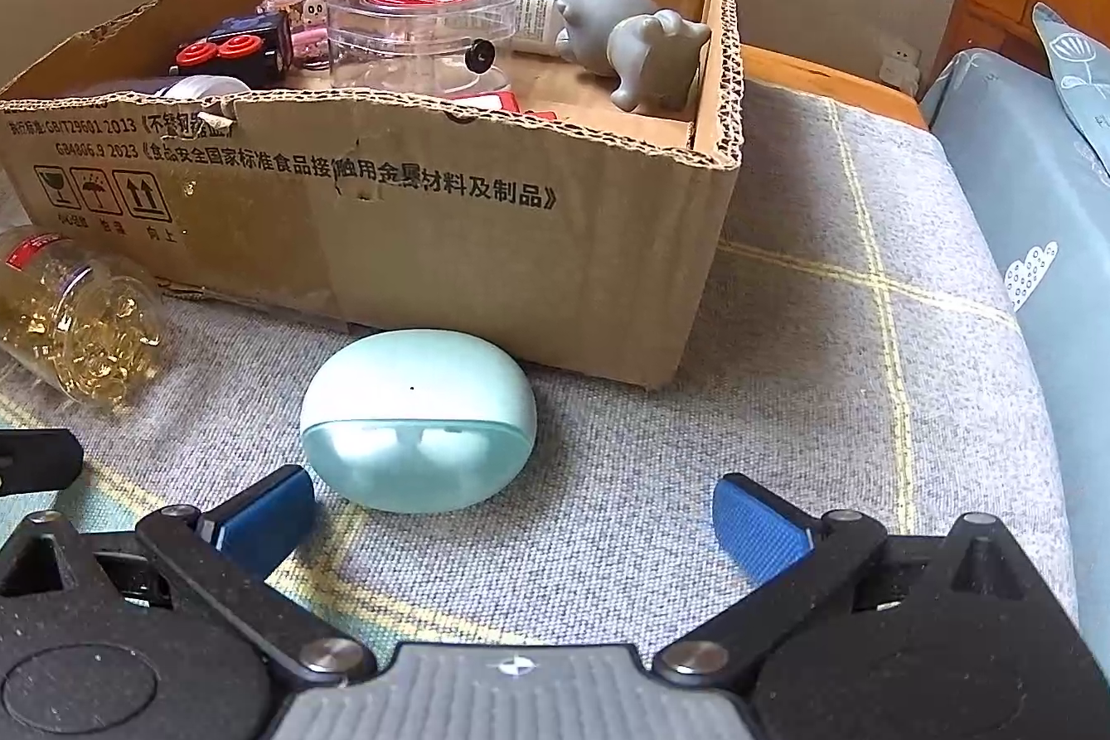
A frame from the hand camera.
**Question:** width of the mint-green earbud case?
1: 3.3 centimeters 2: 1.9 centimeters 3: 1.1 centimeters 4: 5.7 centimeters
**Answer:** 4

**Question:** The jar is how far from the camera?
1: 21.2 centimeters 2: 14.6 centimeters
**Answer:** 2

